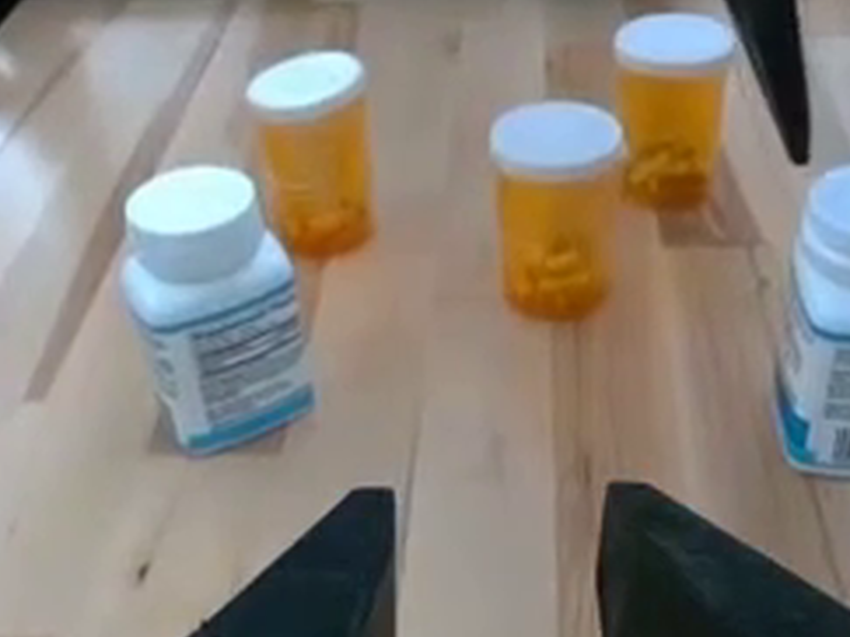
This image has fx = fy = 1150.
width across the white bottle at (211,295) = 49 millimetres
viewer distance to the white cap at (561,141) = 379 millimetres
the white bottle at (211,295) measured length = 88 millimetres
